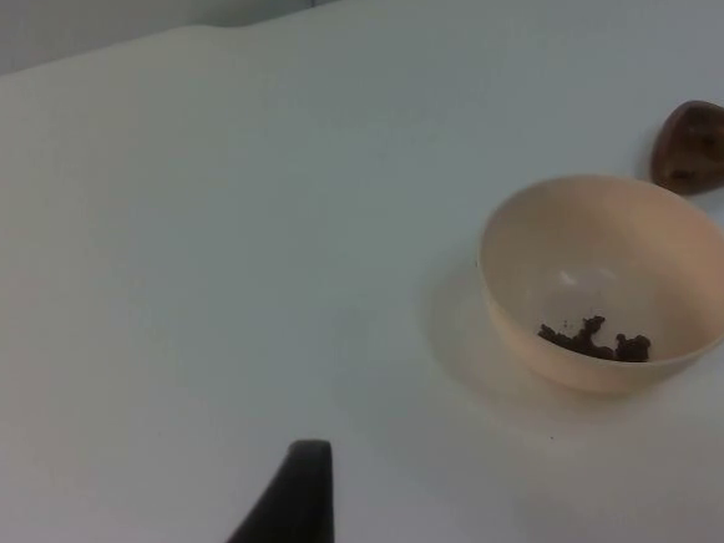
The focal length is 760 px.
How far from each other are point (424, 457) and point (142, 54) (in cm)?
47.4

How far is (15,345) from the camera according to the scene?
48.4 centimetres

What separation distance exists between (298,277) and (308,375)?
0.082 m

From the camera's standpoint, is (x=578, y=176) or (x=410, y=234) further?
(x=410, y=234)

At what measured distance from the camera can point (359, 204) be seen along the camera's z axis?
1.864 feet

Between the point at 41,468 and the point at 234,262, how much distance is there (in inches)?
7.10

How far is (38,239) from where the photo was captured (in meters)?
0.547

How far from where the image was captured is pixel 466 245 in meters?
0.539

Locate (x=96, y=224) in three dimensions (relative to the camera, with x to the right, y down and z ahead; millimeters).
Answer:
(-193, -34, 556)

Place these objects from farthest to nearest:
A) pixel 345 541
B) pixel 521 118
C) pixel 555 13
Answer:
pixel 555 13 → pixel 521 118 → pixel 345 541

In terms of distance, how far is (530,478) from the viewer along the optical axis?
1.383 ft

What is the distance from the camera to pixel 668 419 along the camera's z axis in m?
0.446

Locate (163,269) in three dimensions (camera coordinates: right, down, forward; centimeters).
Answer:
(-13.7, -0.1, 52.6)

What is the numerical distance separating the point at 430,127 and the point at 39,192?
1.016 ft

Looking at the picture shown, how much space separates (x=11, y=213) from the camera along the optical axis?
56.5 cm

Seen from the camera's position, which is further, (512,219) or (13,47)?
(13,47)

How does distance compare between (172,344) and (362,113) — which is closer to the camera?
(172,344)

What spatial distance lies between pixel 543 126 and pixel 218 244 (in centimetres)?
28.1

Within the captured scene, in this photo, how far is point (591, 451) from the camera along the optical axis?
43.2 cm

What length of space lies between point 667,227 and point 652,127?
0.181 m

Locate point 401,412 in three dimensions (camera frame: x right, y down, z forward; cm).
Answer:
(2.3, 8.3, 44.9)

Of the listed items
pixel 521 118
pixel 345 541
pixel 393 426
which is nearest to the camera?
pixel 345 541

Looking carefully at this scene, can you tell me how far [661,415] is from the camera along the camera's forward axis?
1.466 feet
